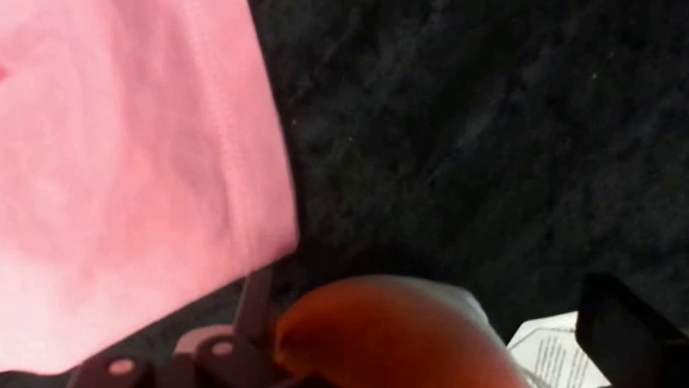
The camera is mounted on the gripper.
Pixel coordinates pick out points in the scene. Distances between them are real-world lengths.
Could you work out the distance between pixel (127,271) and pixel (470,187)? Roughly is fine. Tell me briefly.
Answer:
Estimated: 110 millimeters.
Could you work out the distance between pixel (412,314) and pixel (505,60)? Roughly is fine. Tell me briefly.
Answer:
Estimated: 81 millimeters.
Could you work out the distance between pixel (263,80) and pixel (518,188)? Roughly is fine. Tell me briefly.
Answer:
Estimated: 89 millimeters.
